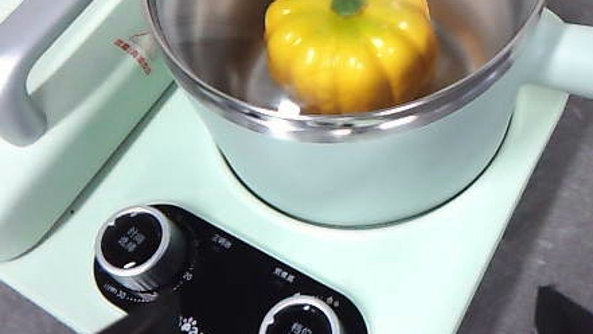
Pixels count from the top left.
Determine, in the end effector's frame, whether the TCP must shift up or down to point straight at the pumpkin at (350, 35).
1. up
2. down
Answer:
1.
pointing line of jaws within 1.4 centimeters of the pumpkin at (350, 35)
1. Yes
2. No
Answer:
2.
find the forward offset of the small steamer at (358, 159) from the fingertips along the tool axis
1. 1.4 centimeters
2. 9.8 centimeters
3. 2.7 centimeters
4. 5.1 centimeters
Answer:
2.
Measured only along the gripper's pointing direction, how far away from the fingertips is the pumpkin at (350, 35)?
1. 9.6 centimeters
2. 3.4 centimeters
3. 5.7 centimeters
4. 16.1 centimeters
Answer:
4.
